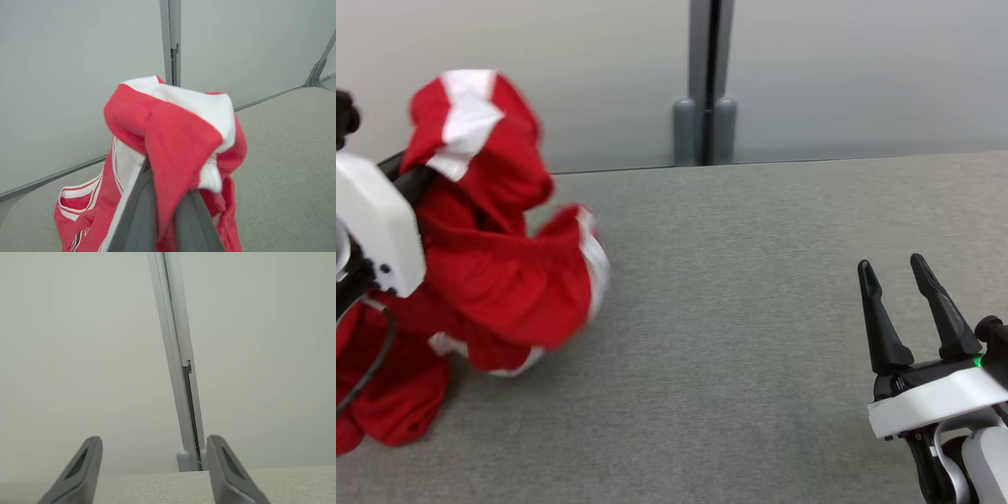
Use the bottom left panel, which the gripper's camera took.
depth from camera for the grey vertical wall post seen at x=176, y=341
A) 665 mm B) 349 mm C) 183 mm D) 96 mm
A
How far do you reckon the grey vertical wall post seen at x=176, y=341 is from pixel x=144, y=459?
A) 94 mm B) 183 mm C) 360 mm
C
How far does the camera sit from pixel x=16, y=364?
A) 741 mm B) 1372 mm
A
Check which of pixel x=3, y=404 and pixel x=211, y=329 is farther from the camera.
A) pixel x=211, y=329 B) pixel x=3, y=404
B
